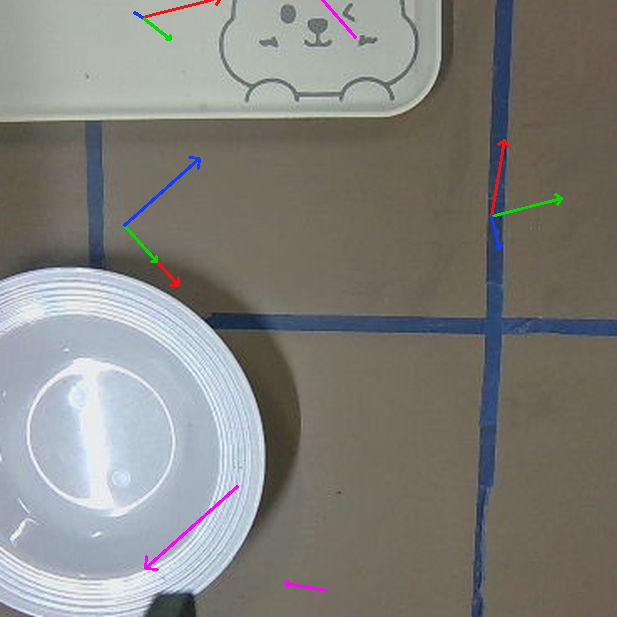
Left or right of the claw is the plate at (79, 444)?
left
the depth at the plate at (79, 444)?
about 495 mm
